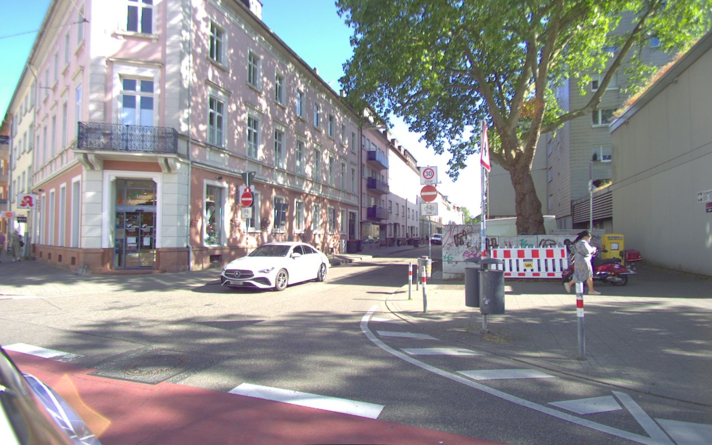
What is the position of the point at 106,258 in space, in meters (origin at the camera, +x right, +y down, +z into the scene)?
(-8.91, 1.34, 13.54)

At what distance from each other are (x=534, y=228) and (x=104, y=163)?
19.5m

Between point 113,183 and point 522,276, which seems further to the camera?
point 113,183

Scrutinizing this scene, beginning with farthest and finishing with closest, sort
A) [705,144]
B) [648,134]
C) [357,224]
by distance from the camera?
[357,224], [648,134], [705,144]

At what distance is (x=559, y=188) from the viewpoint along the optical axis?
33816 mm

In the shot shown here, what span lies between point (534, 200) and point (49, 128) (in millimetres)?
25709

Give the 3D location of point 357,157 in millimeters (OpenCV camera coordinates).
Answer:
(645, -5746, 34251)

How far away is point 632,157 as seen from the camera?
672 inches

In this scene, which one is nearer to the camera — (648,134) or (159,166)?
(159,166)

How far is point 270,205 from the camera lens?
20.3m

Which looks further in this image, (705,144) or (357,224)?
(357,224)

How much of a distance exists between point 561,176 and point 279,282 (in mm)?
30752

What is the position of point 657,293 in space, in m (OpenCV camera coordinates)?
(7.24, 1.66, 8.73)

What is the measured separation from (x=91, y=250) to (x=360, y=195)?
24.0 m

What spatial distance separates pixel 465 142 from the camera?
28.1 meters

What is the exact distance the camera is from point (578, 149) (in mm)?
29036

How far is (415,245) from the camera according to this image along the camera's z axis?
48605mm

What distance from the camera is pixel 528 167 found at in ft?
62.8

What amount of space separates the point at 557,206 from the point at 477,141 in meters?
15.0

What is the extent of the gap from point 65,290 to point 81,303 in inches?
111

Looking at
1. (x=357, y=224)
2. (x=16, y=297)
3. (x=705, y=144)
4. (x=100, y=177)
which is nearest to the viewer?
(x=16, y=297)

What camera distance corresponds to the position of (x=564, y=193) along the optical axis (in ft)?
104

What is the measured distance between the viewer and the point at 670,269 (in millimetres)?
13754
